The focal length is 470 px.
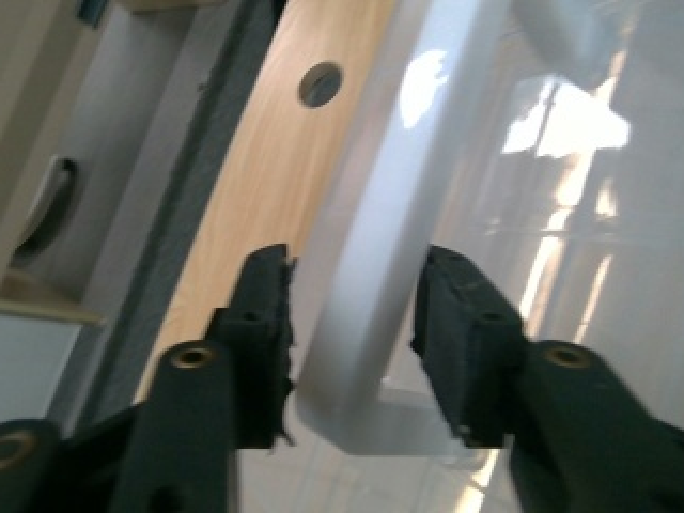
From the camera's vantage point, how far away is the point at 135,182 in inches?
59.27

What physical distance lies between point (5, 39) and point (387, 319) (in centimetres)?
138.1

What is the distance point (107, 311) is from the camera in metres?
1.414

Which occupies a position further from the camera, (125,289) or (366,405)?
(125,289)

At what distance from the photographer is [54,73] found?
45.68 inches

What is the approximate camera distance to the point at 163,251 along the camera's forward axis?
53.67 inches

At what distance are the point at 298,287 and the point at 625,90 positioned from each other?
0.275 metres

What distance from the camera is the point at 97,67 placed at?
180.7 centimetres

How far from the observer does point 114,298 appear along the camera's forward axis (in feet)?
4.642

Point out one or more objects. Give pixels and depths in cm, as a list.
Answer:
- white handle bar (366,311): 9.2 cm

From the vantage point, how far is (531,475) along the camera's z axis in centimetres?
6.6

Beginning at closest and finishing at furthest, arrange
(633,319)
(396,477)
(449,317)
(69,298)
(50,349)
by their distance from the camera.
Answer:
(449,317), (633,319), (396,477), (50,349), (69,298)

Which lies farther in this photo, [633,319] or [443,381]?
[633,319]

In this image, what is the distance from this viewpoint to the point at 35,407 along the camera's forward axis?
1.289m

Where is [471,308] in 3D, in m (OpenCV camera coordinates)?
(0.021, 0.009, 0.078)

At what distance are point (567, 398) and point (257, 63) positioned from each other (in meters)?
1.473

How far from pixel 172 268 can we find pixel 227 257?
0.968 meters

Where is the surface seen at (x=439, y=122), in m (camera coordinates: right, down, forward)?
(0.019, -0.027, 0.095)
